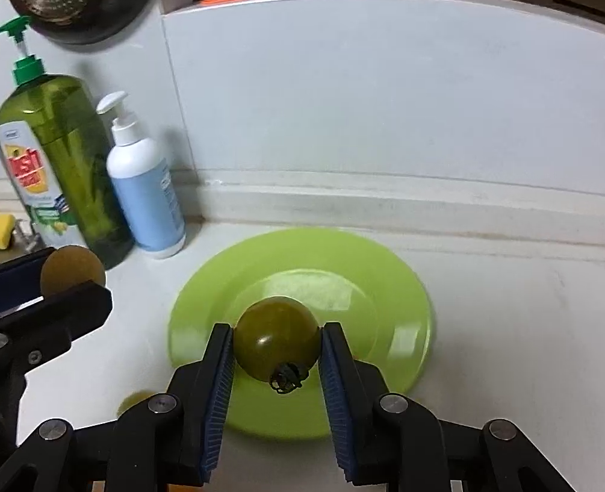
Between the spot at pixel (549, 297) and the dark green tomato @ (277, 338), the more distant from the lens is the spot at pixel (549, 297).
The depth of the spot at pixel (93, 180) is thirty-three centimetres.
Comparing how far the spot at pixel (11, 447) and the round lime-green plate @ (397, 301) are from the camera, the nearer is the spot at pixel (11, 447).
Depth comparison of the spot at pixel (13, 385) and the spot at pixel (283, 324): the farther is the spot at pixel (283, 324).
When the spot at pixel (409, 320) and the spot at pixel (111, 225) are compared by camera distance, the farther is the spot at pixel (111, 225).
